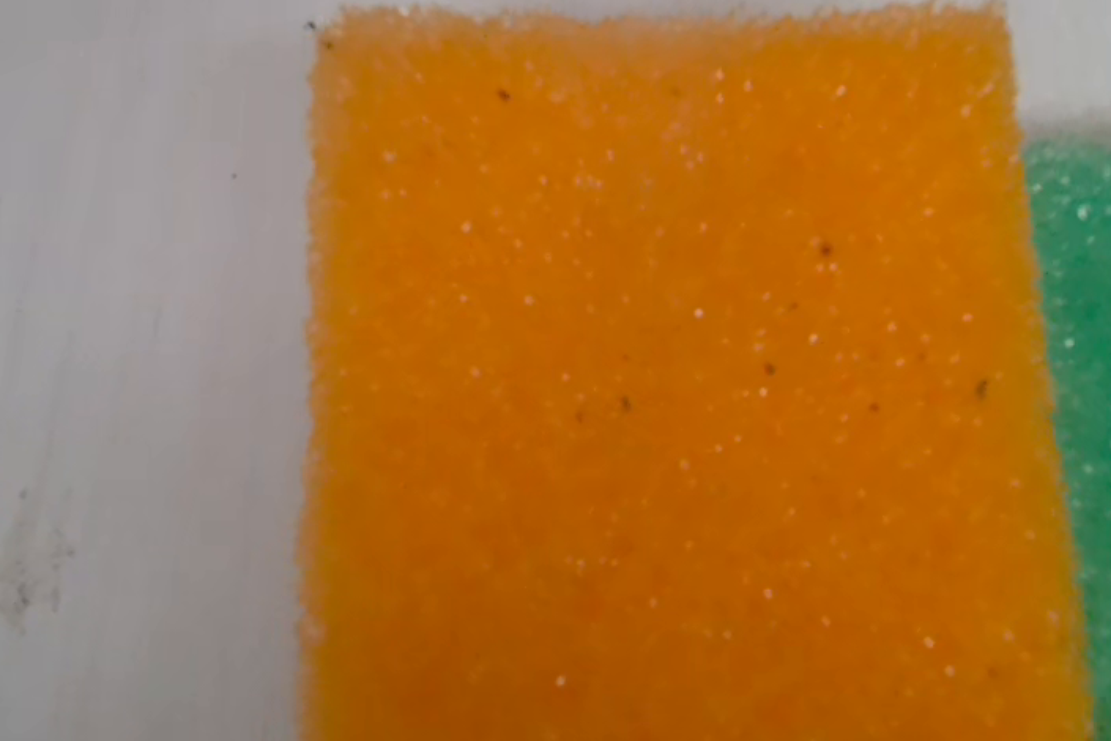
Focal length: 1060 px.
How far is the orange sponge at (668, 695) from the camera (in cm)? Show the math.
Actual span ~ 6.6 cm
Opposite edges: (305, 697), (1087, 693)
Span in the image = sqrt((1087 - 305)**2 + (697 - 693)**2) = 782 px
Depth = focal length * actual span / span in the image = 1060 * 6.6 / 782 = 8.9 cm
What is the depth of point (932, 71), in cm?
10.5
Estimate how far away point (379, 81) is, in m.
0.100
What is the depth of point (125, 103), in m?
0.170
